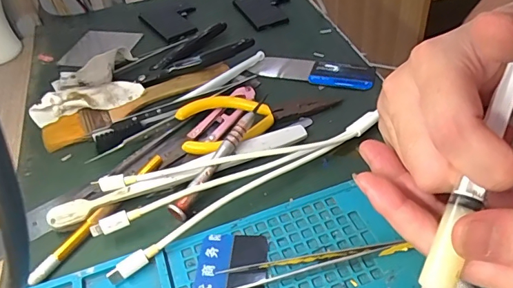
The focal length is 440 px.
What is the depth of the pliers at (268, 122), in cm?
34.4
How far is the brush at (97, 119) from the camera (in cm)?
37.2
